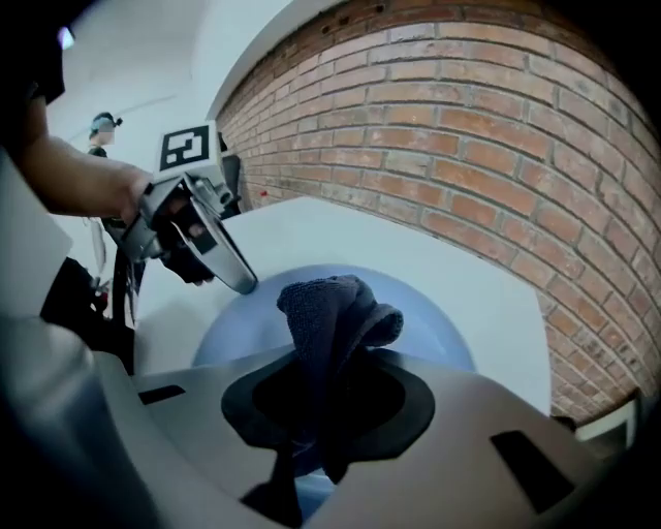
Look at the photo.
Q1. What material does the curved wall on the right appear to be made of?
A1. Brick

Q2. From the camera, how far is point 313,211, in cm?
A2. around 47.3 centimetres

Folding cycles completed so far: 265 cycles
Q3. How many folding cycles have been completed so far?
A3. 265 cycles

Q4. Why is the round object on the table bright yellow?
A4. It is light blue, not yellow.

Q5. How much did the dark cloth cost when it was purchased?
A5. The price of the cloth cannot be determined from the photo.

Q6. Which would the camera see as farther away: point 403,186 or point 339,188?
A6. point 339,188

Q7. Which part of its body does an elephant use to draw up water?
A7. Its trunk

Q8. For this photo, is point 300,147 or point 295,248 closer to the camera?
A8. point 295,248

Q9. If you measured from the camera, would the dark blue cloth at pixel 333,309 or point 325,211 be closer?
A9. the dark blue cloth at pixel 333,309

